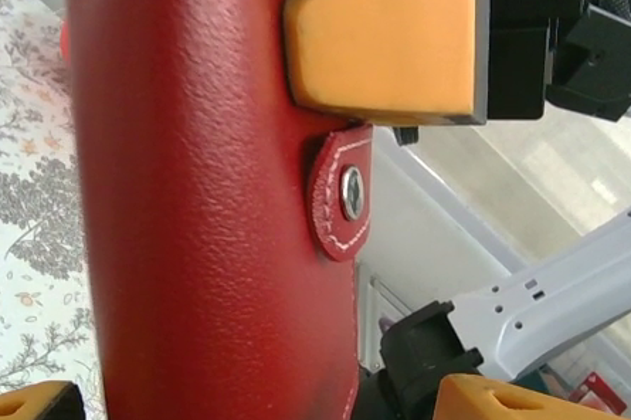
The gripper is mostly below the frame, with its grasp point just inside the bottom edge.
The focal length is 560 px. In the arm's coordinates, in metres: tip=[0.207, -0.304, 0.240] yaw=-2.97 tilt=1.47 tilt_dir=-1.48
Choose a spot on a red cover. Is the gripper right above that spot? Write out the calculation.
Red cover: at (226, 317)
Where the gripper would land: (257, 405)
Offset right in the picture ≈ -0.023 m
Offset up in the picture ≈ -0.010 m, ignoring height (the point only appears above the landing spot because of the viewpoint)
Picture right, in the arm's axes = (cos(yaw), sin(yaw)) = (cos(-2.97), sin(-2.97)) = (-0.985, -0.171)
Picture up, in the arm's axes = (-sin(yaw), cos(yaw)) = (0.171, -0.985)
Move = offset right * picture right + offset up * picture up = -0.023 * (-0.985, -0.171) + (-0.010) * (0.171, -0.985) = (0.021, 0.014) m
Goal = tip + move = (0.207, -0.304) + (0.021, 0.014) = (0.228, -0.290) m
Distance to move = sqrt(0.021^2 + 0.014^2) = 0.025 m
Lined up (within 0.02 m)? 0.025 >= 0.02, so no
